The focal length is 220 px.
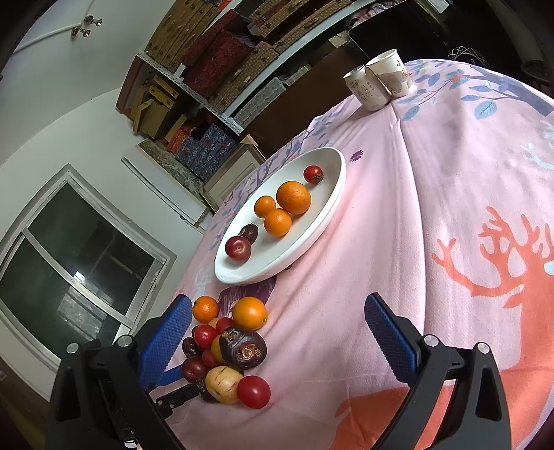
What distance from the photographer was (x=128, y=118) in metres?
1.459

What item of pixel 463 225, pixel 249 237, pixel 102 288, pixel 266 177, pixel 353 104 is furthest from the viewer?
pixel 102 288

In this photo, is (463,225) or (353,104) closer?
(463,225)

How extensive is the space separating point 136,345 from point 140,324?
4.573 feet

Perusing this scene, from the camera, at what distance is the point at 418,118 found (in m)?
0.224

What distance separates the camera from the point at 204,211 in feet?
5.595

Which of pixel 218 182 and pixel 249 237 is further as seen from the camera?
pixel 218 182

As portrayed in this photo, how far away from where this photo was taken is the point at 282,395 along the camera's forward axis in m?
0.133

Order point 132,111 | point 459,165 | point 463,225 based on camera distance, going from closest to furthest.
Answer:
point 463,225, point 459,165, point 132,111

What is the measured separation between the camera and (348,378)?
109 mm

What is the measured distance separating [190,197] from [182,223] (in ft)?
0.800

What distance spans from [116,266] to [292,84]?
5.290 ft

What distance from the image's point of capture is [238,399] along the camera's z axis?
14.6 cm

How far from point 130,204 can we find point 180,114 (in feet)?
2.758

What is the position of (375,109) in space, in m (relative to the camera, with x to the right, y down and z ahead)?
(0.192, -0.231, 0.351)

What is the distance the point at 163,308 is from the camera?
1181mm

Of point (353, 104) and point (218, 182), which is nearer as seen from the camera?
point (353, 104)

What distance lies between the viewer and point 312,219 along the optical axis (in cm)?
27.0

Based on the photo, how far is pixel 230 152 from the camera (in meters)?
1.520

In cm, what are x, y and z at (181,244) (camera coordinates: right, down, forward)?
(-70.1, 13.9, 146.6)

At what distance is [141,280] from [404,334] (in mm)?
1603

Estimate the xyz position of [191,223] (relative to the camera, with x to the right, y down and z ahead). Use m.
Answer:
(-0.661, -0.019, 1.585)

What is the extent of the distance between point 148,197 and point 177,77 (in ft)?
2.927
